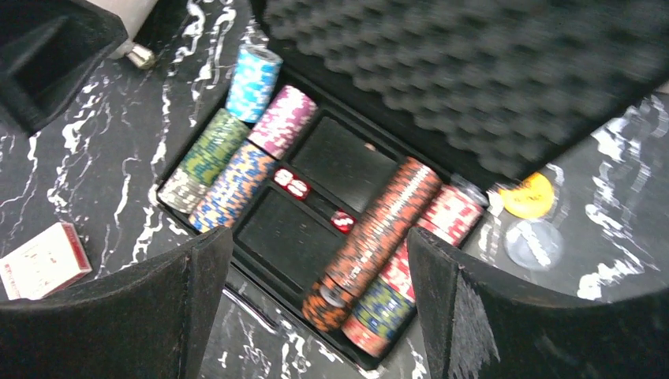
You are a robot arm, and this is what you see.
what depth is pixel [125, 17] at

Approximately 13.4 inches.

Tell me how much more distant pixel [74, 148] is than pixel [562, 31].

I'd say 9.6 inches.

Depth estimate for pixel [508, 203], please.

Estimated at 13.3 inches.

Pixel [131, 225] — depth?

Approximately 15.6 inches.

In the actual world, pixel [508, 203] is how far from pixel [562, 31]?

Best guess: 7.7 inches.

